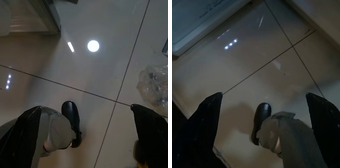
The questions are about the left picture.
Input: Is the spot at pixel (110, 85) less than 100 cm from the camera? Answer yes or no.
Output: Yes
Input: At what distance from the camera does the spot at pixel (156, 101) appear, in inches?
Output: Approximately 24.5 in
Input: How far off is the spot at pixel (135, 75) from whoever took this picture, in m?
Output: Approximately 0.632 m
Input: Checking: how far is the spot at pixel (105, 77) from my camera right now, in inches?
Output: Approximately 25.0 in
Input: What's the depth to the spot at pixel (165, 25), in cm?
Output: Approximately 62.1 cm
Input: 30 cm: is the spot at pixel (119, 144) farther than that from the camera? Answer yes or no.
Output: Yes
